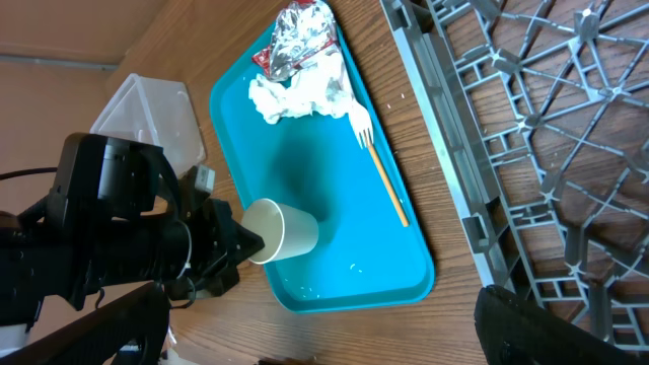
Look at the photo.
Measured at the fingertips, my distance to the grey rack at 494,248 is 22.8 cm.
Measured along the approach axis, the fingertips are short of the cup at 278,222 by 27.0 cm.
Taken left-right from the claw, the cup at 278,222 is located 5.4 cm to the left.
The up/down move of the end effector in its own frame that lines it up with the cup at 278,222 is 14.0 cm down.
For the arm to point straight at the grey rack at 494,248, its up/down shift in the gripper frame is 9.2 cm down.
